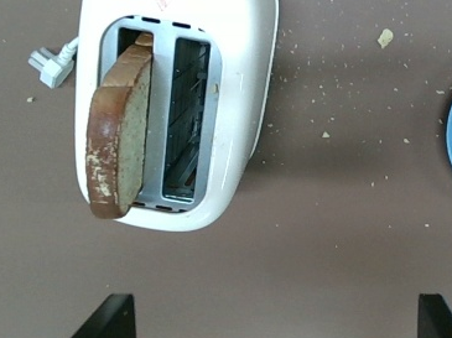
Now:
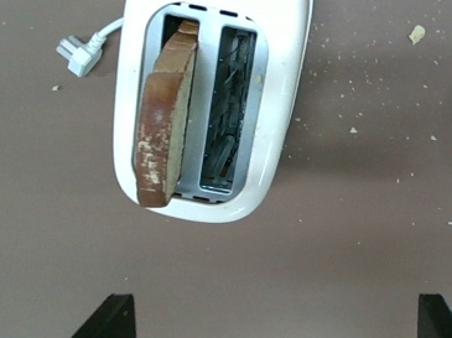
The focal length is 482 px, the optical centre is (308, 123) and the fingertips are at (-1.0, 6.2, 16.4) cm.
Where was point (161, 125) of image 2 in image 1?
[108, 139]
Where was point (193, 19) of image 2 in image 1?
[148, 31]
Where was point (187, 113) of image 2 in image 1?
[146, 124]
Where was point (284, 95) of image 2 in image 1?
[240, 105]
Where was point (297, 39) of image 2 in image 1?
[252, 48]
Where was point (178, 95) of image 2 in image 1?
[128, 108]
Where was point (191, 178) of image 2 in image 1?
[153, 188]
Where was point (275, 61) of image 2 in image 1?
[229, 71]
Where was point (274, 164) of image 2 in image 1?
[237, 172]
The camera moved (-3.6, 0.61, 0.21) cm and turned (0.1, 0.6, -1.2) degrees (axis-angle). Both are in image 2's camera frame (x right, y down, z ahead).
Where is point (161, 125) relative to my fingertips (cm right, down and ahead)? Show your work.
Same point in image 1: (108, 139)
Lens distortion: small
Without the rotation = (108, 139) rotated by (-0.1, -0.6, 1.2) degrees = (102, 136)
Shift in x = 102 - 161 = -59 px
Pixels from centre = 102 - 308 = -206 px
Depth = (focal length × move right - pixels from centre × move ahead) / shift = (482 × (-3.6) - (-206) × 0.21) / (-59) = (-1735.2 - (-43.26)) / (-59) = -1691.94 / (-59) = 28.7 cm
Right of the camera = (x - centre x) × depth / focal length = (161 - 308) × 28.7 / 482 = -8.8 cm
Down from the camera = (y - centre y) × depth / focal length = (125 - 123) × 28.7 / 482 = 0.1 cm
Offset = (right, down, depth) - fingertips = (-8.8, 0.1, 28.7) - (-1.0, 6.2, 16.4) = (-7.8, -6.1, 12.3) cm
Between the fingers? no
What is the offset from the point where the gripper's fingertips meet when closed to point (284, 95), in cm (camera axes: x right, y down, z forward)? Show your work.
Same point in image 1: (240, 105)
Lens distortion: small
Without the rotation = (240, 105) rotated by (-0.1, -0.6, 1.2) degrees = (235, 104)
Shift in x = 235 - 284 = -49 px
Pixels from centre = 235 - 308 = -73 px
Depth = (focal length × move right - pixels from centre × move ahead) / shift = (482 × (-3.6) - (-73) × 0.21) / (-49) = (-1735.2 - (-15.33)) / (-49) = -1719.87 / (-49) = 35.1 cm
Right of the camera = (x - centre x) × depth / focal length = (284 - 308) × 35.1 / 482 = -1.7 cm
Down from the camera = (y - centre y) × depth / focal length = (95 - 123) × 35.1 / 482 = -2.0 cm
Offset = (right, down, depth) - fingertips = (-1.7, -2.0, 35.1) - (-1.0, 6.2, 16.4) = (-0.7, -8.2, 18.7) cm
Between the fingers? no
